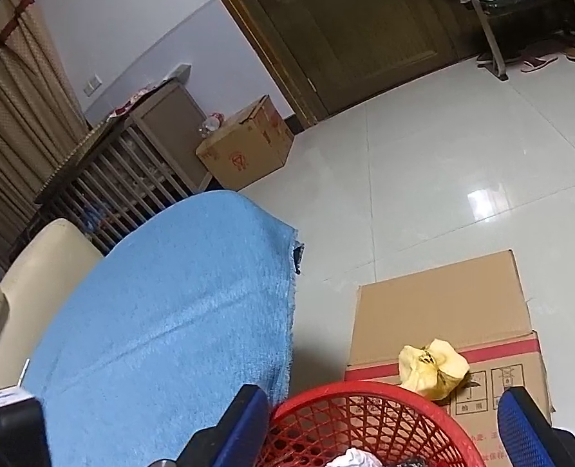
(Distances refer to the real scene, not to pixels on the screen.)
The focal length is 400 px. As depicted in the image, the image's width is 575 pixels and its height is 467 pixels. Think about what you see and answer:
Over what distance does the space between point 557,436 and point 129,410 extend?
415 millimetres

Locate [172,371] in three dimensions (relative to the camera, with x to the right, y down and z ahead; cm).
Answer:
(-12.3, 13.4, 37.7)

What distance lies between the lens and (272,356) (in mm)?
329

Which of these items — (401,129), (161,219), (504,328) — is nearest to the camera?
(504,328)

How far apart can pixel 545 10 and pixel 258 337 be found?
258.9 centimetres

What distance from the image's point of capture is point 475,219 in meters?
1.150

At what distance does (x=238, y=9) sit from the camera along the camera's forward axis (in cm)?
222.8

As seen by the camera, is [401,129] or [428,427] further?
[401,129]

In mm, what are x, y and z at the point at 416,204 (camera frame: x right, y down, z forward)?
(461, -109, 1380)

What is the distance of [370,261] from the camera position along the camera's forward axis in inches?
51.29

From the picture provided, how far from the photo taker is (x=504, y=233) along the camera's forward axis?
1032 millimetres

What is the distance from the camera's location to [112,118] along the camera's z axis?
2029 mm

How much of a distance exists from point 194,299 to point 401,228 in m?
1.017

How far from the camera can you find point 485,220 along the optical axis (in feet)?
3.674

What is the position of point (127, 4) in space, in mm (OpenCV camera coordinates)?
(-1190, -1575, 2253)

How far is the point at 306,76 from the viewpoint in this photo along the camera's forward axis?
2513 mm

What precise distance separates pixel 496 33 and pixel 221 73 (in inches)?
69.51

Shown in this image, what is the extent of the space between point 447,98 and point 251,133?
1.114 meters

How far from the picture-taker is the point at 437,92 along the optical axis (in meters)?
2.040

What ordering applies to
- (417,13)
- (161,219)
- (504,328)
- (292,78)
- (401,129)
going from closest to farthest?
1. (504,328)
2. (161,219)
3. (401,129)
4. (417,13)
5. (292,78)

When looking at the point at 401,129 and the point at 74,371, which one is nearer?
the point at 74,371

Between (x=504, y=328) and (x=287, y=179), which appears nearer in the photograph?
(x=504, y=328)

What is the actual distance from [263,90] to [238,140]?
0.499 meters
